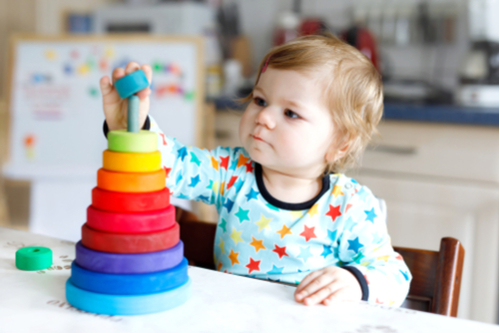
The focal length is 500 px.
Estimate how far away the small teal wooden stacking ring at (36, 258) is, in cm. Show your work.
Opposite edges: (15, 258), (52, 258)
True span ≈ 4.4 cm
Apparent span = 52 - 15 = 37 px
Depth = focal length · true span / apparent span = 500 · 4.4 / 37 = 59.5 cm
